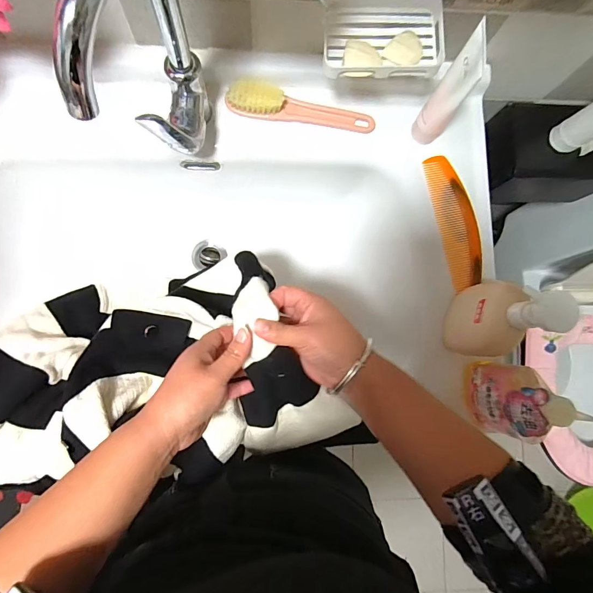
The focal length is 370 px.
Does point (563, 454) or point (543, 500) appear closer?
point (543, 500)

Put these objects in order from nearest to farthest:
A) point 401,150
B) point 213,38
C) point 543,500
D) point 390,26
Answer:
point 543,500 → point 390,26 → point 213,38 → point 401,150

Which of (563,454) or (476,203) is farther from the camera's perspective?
(563,454)

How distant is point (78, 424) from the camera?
0.38 metres

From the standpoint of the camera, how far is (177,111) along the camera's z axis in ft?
1.44

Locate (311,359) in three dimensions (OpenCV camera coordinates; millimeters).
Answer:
(13, 57, 331)

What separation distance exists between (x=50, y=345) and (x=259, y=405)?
305mm

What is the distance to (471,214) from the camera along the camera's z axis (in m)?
0.52

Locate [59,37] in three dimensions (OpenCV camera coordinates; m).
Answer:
(-0.160, -0.174, 0.255)

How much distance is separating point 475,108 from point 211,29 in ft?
1.24

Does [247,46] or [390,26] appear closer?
[390,26]

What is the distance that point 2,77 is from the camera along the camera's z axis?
0.47 m

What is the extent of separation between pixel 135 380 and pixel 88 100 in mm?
294

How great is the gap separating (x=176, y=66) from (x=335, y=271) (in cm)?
35.3

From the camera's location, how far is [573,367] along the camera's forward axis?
1.09 metres

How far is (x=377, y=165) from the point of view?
563 mm

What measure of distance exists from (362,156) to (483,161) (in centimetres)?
16.9

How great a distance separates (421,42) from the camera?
16.59 inches

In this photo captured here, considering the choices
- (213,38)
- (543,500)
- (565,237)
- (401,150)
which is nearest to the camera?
(543,500)

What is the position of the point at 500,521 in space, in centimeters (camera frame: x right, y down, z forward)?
(13.6, 15.1, 24.8)

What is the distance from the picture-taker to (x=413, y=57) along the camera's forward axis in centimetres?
41.6

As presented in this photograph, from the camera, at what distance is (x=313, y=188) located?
2.025 ft

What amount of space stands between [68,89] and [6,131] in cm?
30.7
